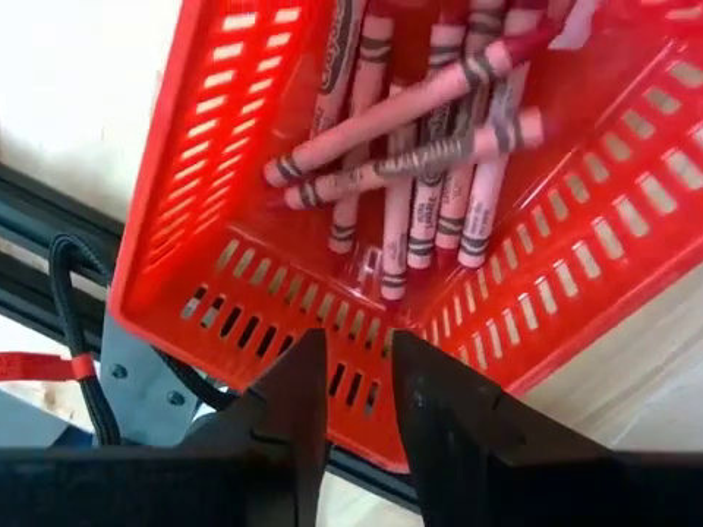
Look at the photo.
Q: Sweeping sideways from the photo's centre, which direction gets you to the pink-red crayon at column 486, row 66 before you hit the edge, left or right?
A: right
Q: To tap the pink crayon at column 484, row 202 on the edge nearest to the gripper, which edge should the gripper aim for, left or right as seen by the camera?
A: left
